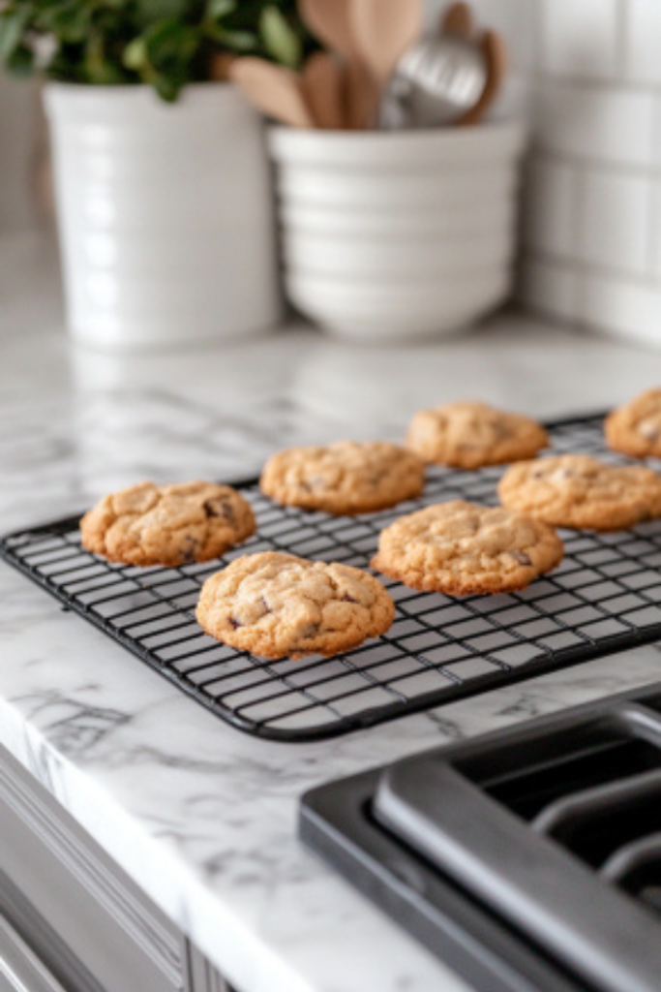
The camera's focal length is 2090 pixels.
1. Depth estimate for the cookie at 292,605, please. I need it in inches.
Maybe 34.3 inches.
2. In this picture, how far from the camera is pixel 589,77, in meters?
Looks like 1.285 meters.
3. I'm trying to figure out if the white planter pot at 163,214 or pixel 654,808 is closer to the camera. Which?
It's pixel 654,808.
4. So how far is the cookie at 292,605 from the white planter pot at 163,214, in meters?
About 0.474 meters.
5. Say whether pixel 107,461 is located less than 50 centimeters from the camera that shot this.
No.
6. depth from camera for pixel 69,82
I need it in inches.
Somewhere near 51.5 inches.
